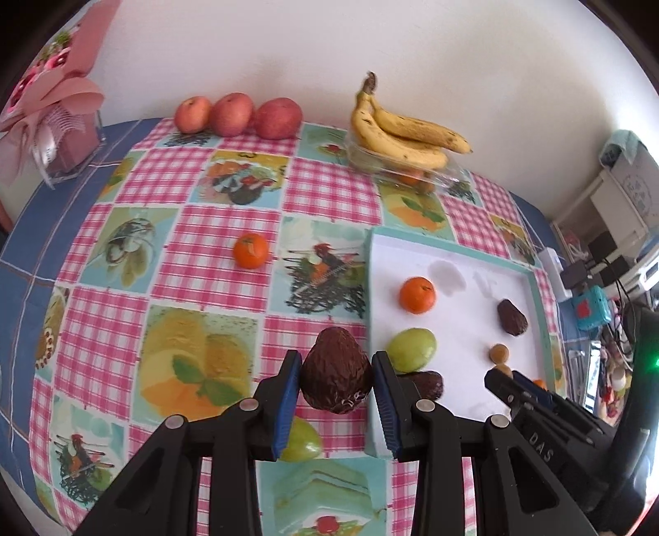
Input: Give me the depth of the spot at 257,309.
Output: About 22.9 cm from the camera.
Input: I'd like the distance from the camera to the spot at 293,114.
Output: It's 31.7 cm away.
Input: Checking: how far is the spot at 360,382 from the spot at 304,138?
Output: 40.5 cm
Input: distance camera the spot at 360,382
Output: About 10.0 cm.
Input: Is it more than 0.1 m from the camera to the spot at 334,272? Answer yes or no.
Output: Yes.
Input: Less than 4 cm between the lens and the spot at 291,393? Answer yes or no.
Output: No.
